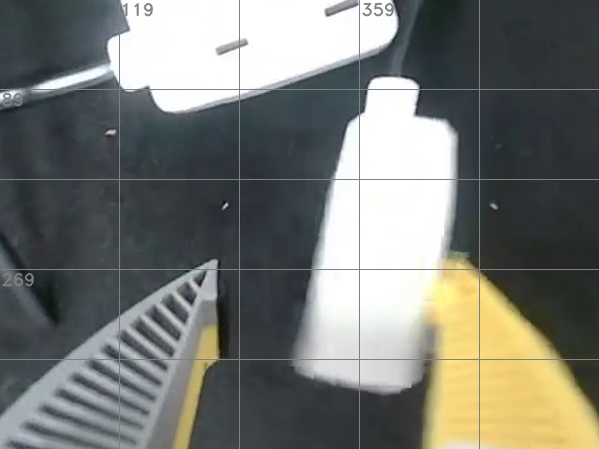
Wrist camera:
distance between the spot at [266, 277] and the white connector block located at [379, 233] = 0.036m.
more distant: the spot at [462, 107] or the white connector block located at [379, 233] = The spot at [462, 107].
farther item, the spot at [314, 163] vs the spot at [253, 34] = The spot at [314, 163].
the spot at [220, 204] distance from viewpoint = 0.140m.
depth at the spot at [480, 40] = 0.135m.
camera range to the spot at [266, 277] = 0.143m.
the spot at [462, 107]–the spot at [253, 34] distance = 0.050m.
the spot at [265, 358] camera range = 0.146m.
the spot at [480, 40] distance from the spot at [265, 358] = 0.086m.
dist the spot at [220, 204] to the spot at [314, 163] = 0.023m.
